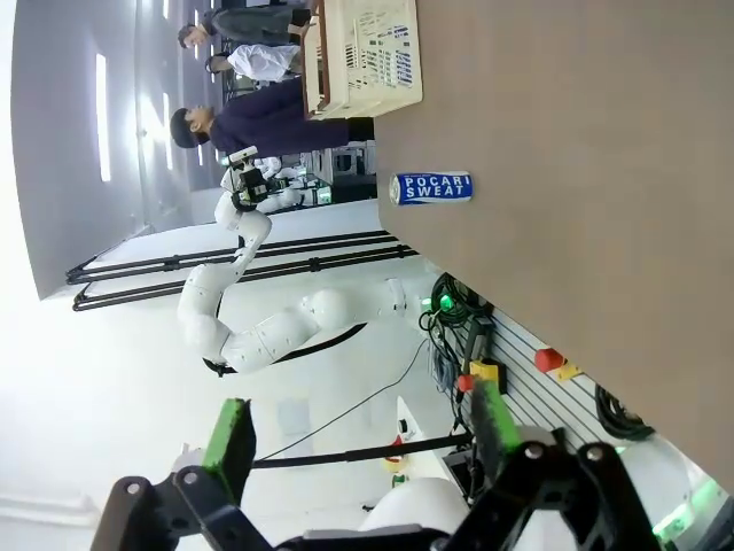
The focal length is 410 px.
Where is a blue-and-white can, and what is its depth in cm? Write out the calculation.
Location: (416, 188)
Opposite edges: (390, 189), (472, 186)
Span in the image = √((472 − 390)² + (189 − 186)²) = 82 px
Physical span ≈ 13.8 cm
Depth = focal length × physical span ÷ span in the image = 410 × 13.8 ÷ 82 = 69.0 cm
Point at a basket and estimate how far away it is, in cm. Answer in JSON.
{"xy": [360, 43], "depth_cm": 72.7}
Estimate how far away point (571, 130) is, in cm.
40.8
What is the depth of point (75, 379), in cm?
189.5
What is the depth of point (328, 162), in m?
2.867
